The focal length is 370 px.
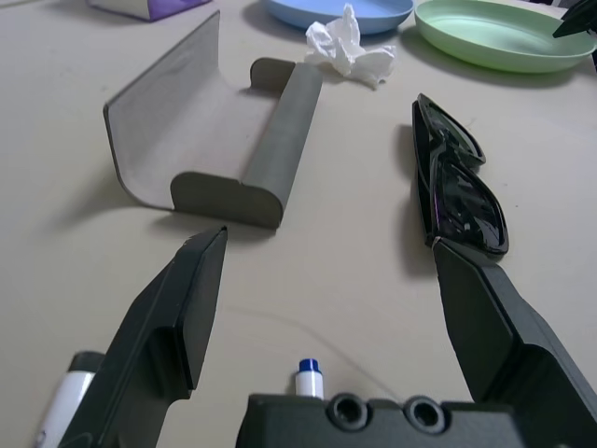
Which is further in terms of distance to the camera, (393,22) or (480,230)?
(393,22)

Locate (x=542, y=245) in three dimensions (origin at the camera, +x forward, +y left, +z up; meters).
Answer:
(0.210, -0.140, -0.011)

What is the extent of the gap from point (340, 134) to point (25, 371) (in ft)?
0.735

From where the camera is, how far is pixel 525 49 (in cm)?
43.2

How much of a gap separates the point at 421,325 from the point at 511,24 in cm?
48.8

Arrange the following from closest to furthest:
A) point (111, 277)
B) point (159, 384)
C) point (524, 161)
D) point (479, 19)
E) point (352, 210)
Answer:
point (159, 384) → point (111, 277) → point (352, 210) → point (524, 161) → point (479, 19)

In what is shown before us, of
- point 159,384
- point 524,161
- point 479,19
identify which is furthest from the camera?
point 479,19

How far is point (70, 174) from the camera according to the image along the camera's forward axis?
8.42 inches

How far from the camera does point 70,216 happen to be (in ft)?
0.629

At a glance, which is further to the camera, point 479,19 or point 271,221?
point 479,19

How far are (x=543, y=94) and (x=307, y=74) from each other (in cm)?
24.3

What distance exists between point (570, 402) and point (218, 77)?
0.993 ft

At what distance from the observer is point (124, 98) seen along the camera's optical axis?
174 mm

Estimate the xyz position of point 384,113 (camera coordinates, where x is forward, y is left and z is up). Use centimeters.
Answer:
(30.0, -7.0, 9.2)

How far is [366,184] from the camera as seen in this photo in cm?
23.3

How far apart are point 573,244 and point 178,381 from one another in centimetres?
22.9

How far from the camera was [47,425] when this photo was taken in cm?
11.7

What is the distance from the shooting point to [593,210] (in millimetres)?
237

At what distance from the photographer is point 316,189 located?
22.6cm

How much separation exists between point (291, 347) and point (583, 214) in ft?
0.688

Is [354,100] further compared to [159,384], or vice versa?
[354,100]

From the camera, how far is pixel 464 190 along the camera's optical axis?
0.692 ft

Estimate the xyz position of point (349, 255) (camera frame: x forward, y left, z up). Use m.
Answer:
(0.192, -0.026, -0.015)
